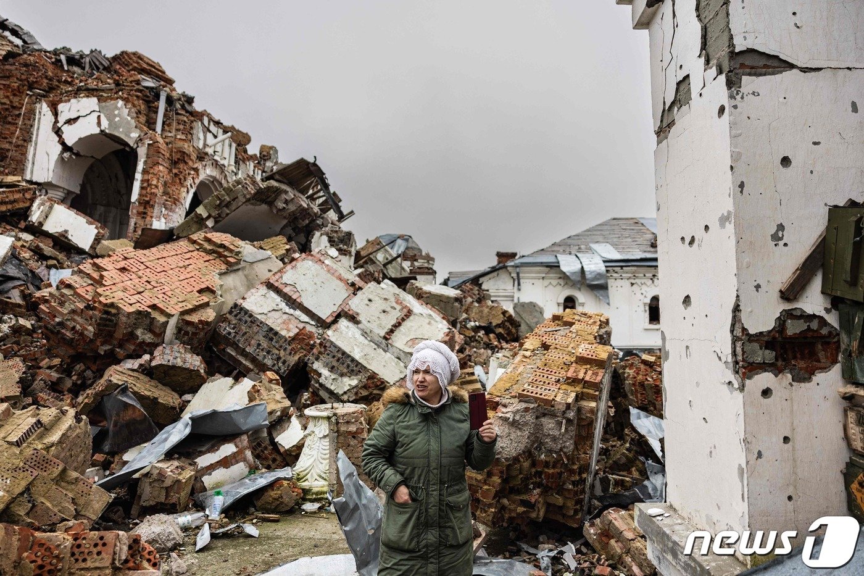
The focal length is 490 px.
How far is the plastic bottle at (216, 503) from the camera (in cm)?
452.0
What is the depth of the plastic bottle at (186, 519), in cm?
425.4
